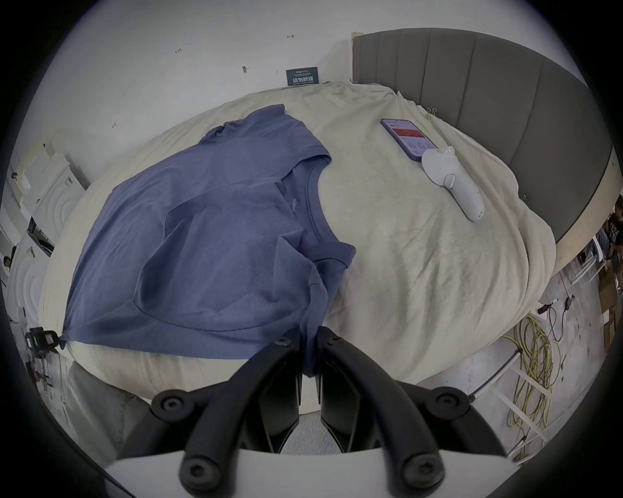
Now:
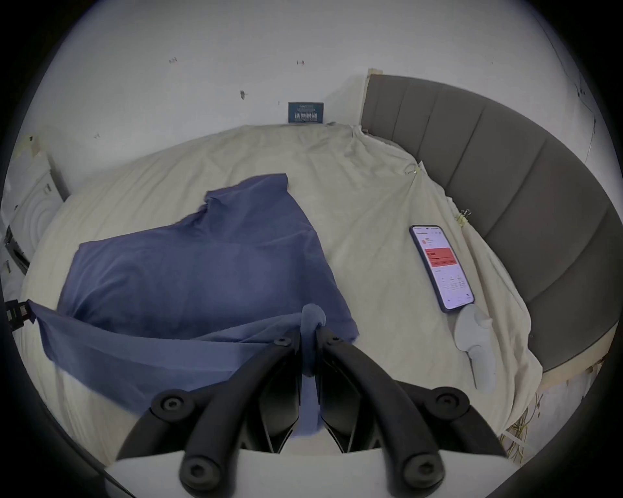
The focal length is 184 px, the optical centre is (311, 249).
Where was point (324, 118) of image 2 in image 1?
[320, 79]
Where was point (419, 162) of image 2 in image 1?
[396, 92]
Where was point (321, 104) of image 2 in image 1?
[315, 68]
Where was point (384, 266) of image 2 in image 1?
[355, 134]
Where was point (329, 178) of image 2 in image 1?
[318, 105]
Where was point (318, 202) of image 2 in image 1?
[307, 114]
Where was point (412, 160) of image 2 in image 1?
[390, 90]
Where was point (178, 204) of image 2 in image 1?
[202, 136]
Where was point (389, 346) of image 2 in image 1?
[360, 168]
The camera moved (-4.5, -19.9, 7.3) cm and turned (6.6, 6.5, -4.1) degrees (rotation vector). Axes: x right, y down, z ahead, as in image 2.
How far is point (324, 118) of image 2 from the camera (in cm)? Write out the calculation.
In image 1: (320, 79)
Lens distortion: too large to triangulate
Depth ≈ 80.4 cm
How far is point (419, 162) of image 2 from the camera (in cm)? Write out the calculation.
In image 1: (396, 92)
Lens distortion: too large to triangulate
Depth ≈ 44.0 cm
